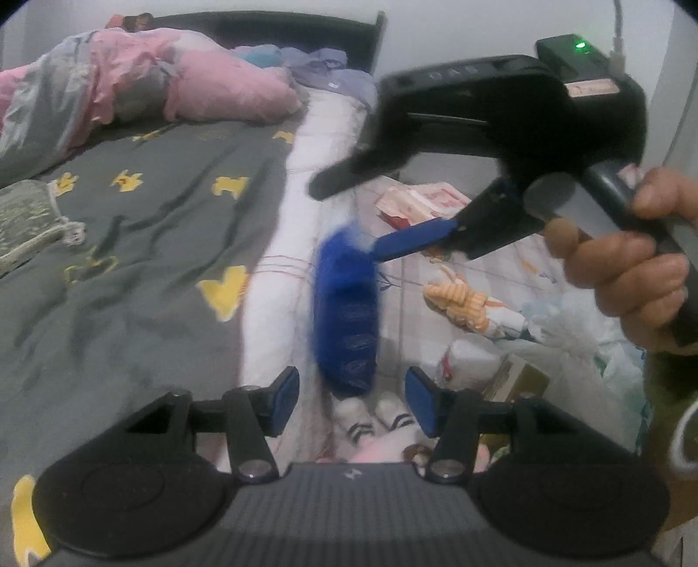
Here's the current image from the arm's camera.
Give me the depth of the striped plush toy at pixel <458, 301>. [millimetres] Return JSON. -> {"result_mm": 361}
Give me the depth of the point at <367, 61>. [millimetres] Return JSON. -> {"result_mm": 1447}
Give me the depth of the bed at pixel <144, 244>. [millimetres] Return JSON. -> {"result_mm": 298}
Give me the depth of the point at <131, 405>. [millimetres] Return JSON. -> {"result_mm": 160}
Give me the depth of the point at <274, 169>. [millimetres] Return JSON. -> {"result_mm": 445}
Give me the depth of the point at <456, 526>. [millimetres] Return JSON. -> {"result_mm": 44}
